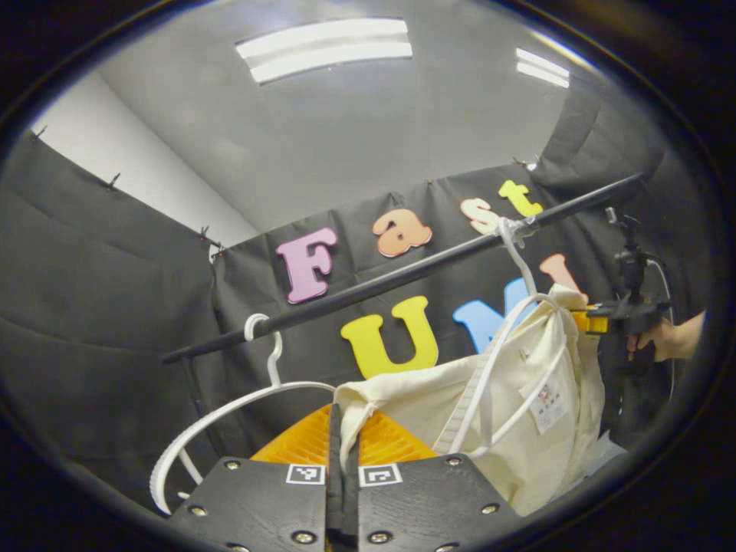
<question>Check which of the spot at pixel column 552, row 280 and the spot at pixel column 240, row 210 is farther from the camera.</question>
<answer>spot at pixel column 240, row 210</answer>
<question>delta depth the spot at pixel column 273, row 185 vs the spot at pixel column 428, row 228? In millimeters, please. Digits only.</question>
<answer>1102</answer>
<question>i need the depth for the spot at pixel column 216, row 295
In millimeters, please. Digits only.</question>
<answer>967</answer>
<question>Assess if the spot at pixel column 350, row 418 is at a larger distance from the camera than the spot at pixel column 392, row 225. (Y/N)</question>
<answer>N.</answer>
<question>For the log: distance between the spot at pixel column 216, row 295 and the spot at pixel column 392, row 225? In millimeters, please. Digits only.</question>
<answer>893</answer>
